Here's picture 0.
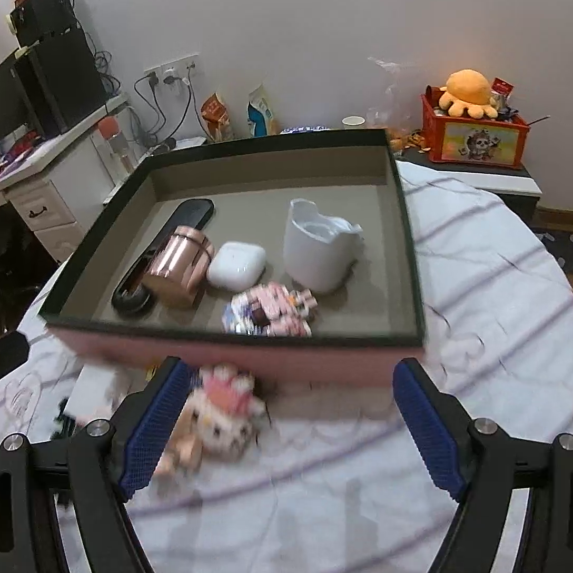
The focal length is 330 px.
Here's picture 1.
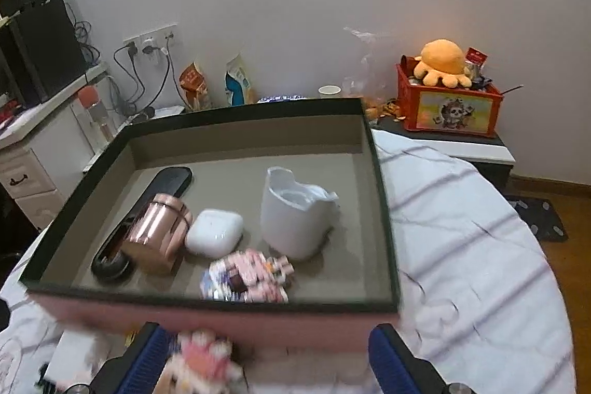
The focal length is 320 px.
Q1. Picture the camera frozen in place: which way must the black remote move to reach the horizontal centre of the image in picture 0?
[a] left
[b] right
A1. b

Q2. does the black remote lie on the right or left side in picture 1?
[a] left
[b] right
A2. a

